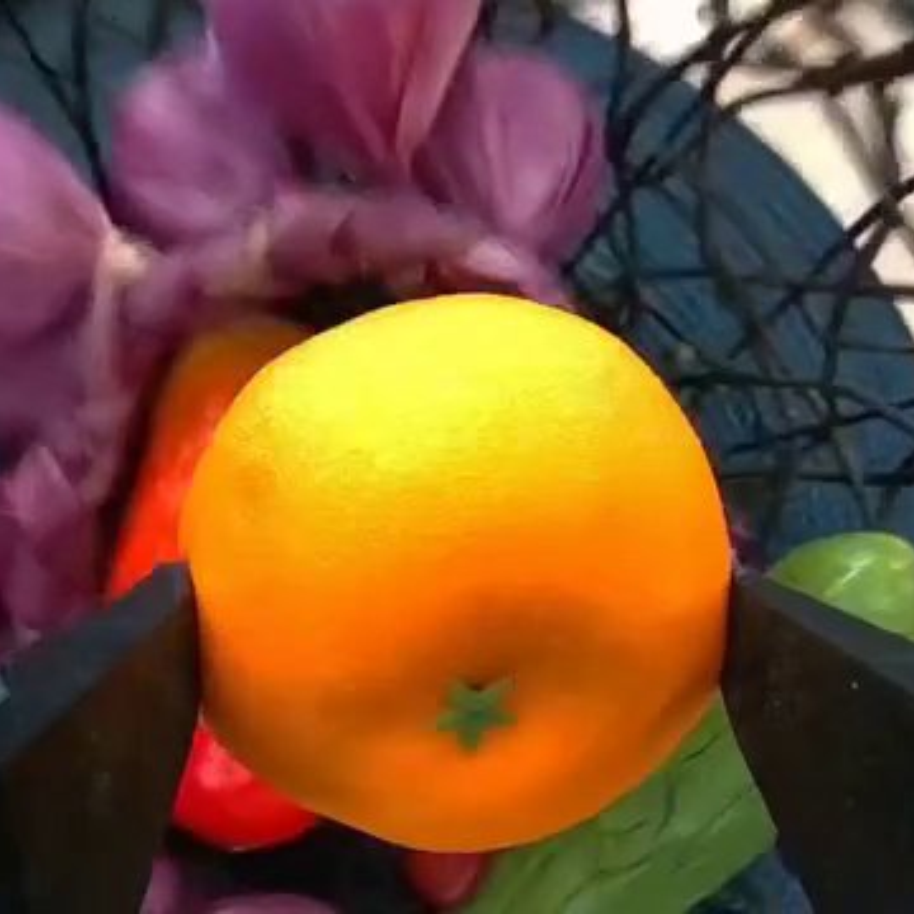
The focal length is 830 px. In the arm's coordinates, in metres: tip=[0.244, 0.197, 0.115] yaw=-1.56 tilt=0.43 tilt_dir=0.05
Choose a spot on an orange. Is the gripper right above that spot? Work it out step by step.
Orange: at (455, 536)
Where the gripper would land: (477, 607)
Gap right in the picture ~ -0.004 m
Gap up in the picture ~ 0.010 m
Picture right, in the arm's axes = (cos(yaw), sin(yaw)) = (cos(-1.56), sin(-1.56)) = (0.011, -1.000)
Picture up, in the arm's axes = (-sin(yaw), cos(yaw)) = (1.000, 0.011)
Move = gap right * picture right + gap up * picture up = -0.004 * (0.011, -1.000) + 0.010 * (1.000, 0.011) = (0.010, 0.004) m
Goal = tip + move = (0.244, 0.197) + (0.010, 0.004) = (0.254, 0.201) m
Length of the move = sqrt(0.010**2 + 0.004**2) = 0.011 m
Lined up (within 0.02 m)? 0.011 < 0.02, so yes
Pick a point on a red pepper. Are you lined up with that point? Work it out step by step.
Red pepper: at (234, 813)
Where the gripper would land: (477, 607)
Gap right in the picture ~ -0.043 m
Gap up in the picture ~ -0.044 m
Picture right, in the arm's axes = (cos(yaw), sin(yaw)) = (cos(-1.56), sin(-1.56)) = (0.011, -1.000)
Picture up, in the arm's axes = (-sin(yaw), cos(yaw)) = (1.000, 0.011)
Move = gap right * picture right + gap up * picture up = -0.043 * (0.011, -1.000) + (-0.044) * (1.000, 0.011) = (-0.044, 0.043) m
Goal = tip + move = (0.244, 0.197) + (-0.044, 0.043) = (0.200, 0.240) m
Length of the move = sqrt((-0.044)**2 + 0.043**2) = 0.062 m
Lined up (within 0.02 m)? 0.062 >= 0.02, so no
